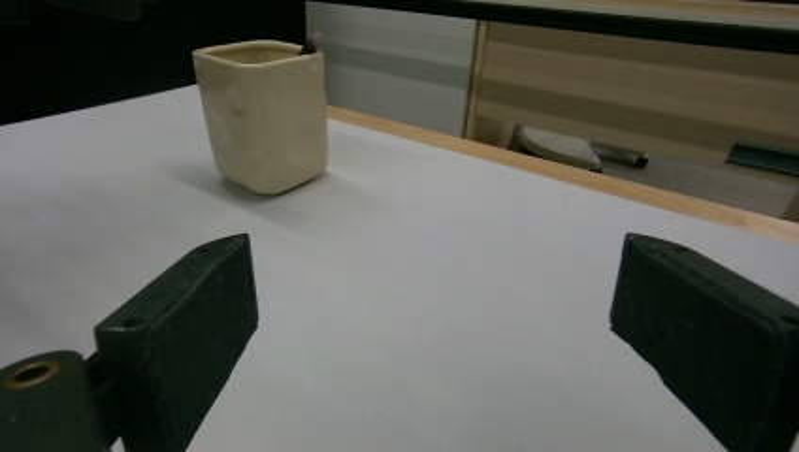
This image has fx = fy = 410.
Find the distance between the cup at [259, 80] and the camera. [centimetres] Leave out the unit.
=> 28.8
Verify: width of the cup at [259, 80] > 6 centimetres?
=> yes
